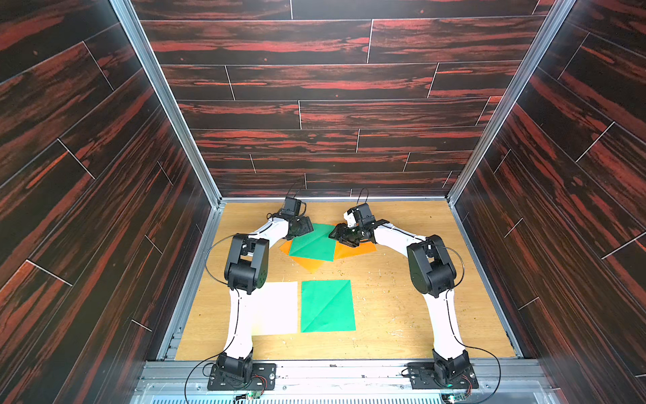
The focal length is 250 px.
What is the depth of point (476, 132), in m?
0.985
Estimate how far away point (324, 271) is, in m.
0.987
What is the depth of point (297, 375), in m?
0.766
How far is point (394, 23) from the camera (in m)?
0.700
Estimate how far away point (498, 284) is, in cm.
94.7
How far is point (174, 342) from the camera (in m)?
0.838
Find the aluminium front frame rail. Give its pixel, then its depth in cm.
(185, 381), 68.6 cm
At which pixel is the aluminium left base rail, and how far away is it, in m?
(168, 351), 0.822 m
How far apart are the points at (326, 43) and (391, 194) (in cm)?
73.8
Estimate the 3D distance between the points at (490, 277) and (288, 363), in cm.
84.3
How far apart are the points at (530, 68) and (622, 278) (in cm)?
65.8
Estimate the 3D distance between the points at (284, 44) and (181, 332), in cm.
99.3
